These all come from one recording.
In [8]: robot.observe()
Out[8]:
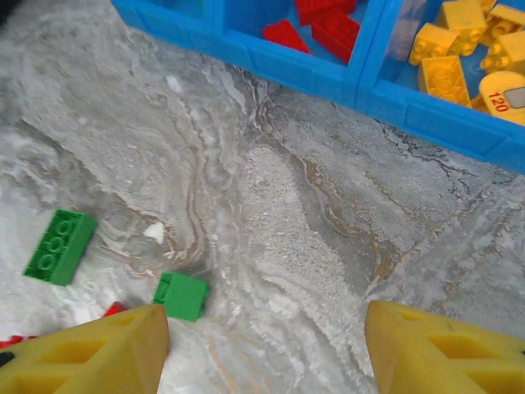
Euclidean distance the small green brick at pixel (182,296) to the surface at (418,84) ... 28.7 centimeters
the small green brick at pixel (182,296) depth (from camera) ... 24.1 centimeters
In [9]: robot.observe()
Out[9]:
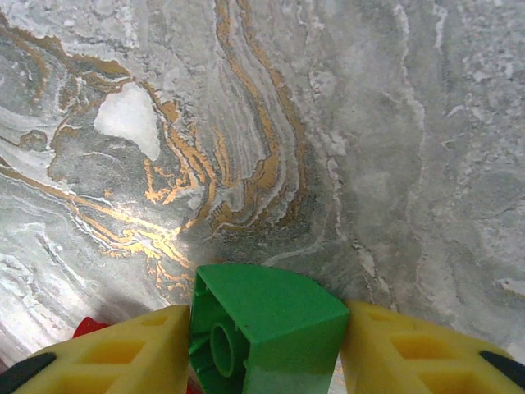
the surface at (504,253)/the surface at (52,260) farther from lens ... the surface at (52,260)
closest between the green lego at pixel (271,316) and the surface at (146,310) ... the green lego at pixel (271,316)
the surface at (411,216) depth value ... 8.3 centimeters
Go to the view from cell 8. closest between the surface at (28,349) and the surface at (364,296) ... the surface at (28,349)
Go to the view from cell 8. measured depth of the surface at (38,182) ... 34.0 centimeters
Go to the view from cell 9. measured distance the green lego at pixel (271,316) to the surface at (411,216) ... 4.4 centimeters
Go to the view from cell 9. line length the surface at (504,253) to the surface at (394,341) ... 3.9 centimeters
